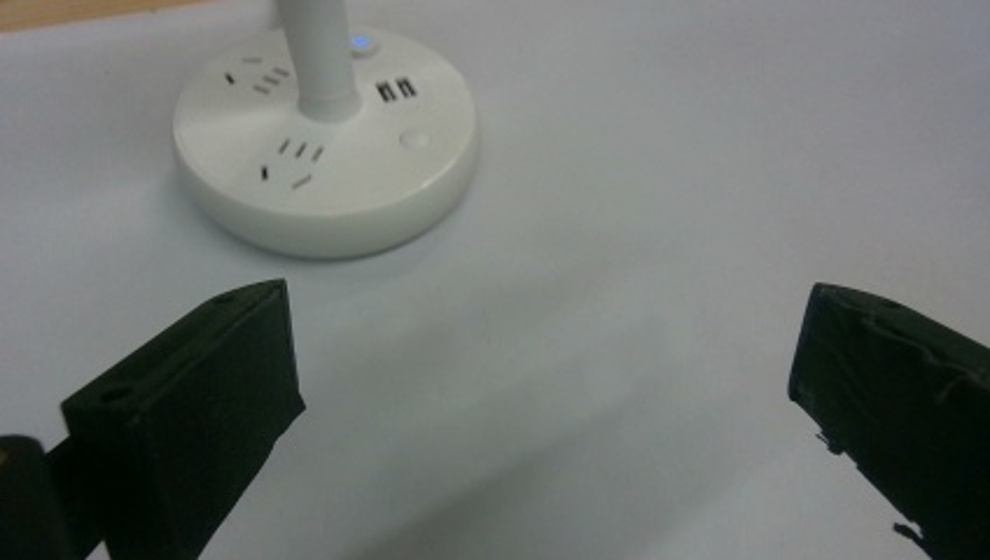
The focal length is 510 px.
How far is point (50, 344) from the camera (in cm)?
16.7
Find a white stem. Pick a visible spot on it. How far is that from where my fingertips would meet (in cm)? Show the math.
Where the fingertips would meet: pixel (538, 313), depth ≈ 11.4 cm
White stem: pixel (321, 59), depth ≈ 17.4 cm
Forward = object depth − fingertip depth = 17.4 − 11.4 = 6.0 cm
Right of the fingertips ≈ -7.0 cm
Down from the fingertips ≈ -8.4 cm
Distance = √(forward² + right² + down²) = √(6.0² + (-7.0)² + (-8.4)²) = 12.5 cm
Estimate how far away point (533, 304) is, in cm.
19.6
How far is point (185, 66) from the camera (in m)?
0.25
